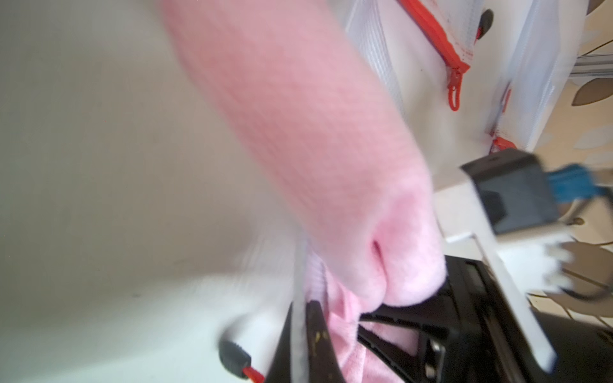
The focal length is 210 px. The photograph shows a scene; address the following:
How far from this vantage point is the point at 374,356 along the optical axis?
154mm

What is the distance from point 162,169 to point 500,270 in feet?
0.483

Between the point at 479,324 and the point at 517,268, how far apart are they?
3.8 cm

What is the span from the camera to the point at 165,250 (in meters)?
0.082

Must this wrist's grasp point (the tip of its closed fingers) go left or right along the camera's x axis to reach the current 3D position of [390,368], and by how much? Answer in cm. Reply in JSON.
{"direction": "right", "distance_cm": 5.6}

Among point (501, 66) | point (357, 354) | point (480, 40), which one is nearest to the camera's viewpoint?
point (357, 354)

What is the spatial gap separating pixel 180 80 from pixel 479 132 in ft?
1.006

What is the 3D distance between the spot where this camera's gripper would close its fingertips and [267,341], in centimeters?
6.4

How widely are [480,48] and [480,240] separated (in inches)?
6.97

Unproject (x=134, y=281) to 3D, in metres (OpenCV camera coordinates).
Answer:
(-0.063, 0.031, 0.079)

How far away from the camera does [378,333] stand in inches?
5.79

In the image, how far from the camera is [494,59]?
212mm

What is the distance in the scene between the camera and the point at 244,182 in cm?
9.2

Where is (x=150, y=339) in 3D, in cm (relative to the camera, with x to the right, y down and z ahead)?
(-6.5, 5.9, 9.0)

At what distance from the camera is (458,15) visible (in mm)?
147

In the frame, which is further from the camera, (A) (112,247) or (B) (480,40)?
(B) (480,40)

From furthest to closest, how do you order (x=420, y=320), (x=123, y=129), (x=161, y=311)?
(x=420, y=320) > (x=161, y=311) > (x=123, y=129)

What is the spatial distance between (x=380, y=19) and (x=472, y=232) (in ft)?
0.354

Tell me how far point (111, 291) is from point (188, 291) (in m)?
0.026

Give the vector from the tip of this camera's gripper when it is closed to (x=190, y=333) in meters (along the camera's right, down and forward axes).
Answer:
(-0.054, 0.013, 0.006)

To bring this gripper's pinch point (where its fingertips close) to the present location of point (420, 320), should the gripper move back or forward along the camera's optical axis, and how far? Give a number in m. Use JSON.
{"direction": "forward", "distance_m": 0.027}

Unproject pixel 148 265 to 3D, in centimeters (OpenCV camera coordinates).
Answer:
(-5.9, 2.6, 8.0)

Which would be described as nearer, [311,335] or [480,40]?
[311,335]

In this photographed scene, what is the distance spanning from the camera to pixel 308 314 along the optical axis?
8.2 centimetres

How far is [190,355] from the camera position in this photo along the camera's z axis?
0.344 ft

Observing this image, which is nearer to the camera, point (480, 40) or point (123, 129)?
point (123, 129)

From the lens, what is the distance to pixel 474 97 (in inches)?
8.34
